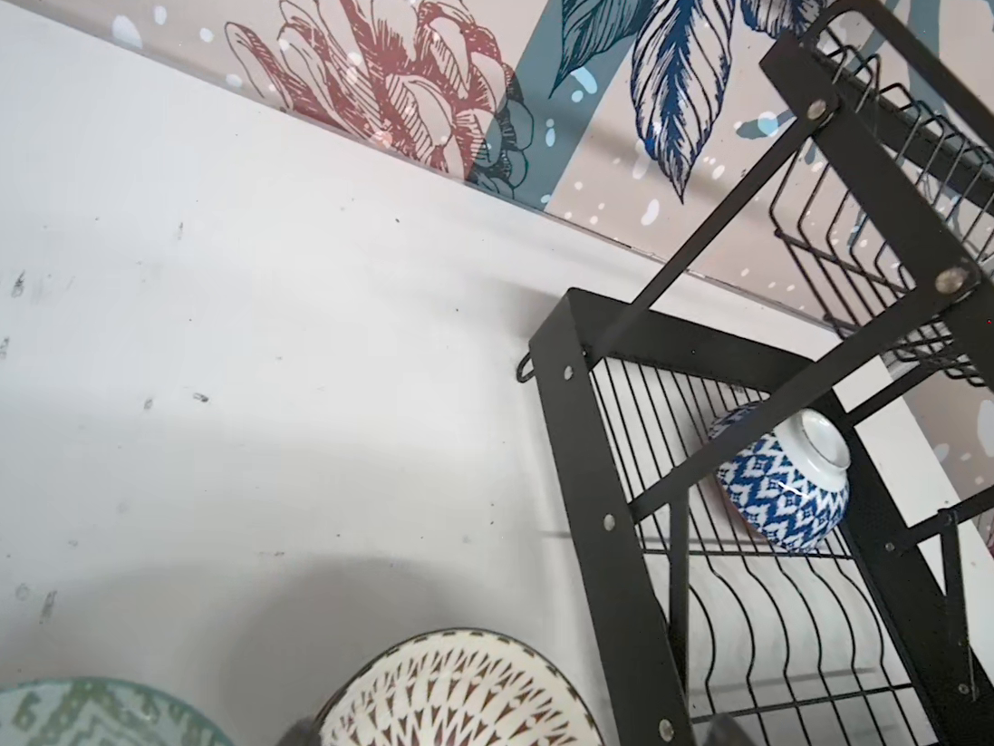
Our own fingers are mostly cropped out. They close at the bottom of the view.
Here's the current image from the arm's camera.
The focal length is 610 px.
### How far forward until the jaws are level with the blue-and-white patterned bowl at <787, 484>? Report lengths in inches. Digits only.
11.5

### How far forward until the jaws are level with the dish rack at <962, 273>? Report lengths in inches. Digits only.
5.3

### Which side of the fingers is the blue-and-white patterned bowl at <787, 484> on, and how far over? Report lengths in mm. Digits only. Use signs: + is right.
+195

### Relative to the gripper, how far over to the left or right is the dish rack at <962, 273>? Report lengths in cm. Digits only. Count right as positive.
+15.1

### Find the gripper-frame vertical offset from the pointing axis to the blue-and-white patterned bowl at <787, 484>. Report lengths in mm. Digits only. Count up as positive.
-156

